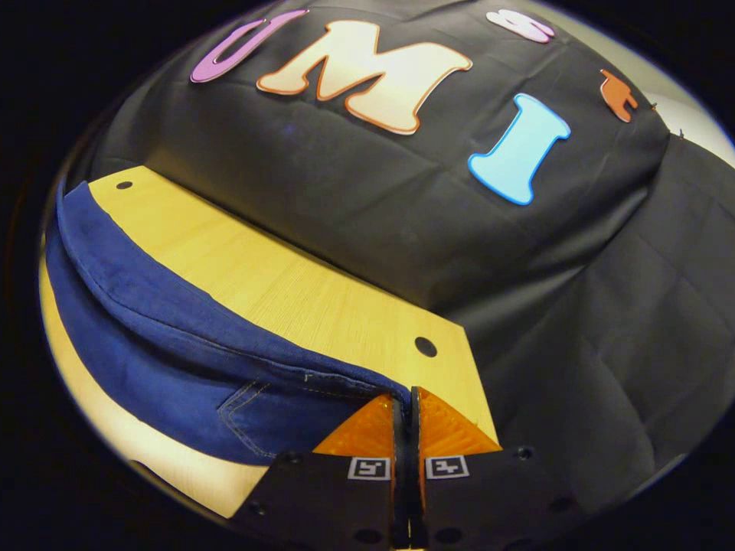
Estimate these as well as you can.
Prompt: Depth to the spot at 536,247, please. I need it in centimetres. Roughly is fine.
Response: 46

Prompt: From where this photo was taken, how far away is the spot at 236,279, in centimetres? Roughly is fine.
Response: 35

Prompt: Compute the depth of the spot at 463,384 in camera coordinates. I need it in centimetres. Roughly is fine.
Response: 40

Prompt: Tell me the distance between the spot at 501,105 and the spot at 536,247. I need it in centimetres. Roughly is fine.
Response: 37

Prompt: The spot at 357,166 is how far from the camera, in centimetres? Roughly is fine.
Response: 38

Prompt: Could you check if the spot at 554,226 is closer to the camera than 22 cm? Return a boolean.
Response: false

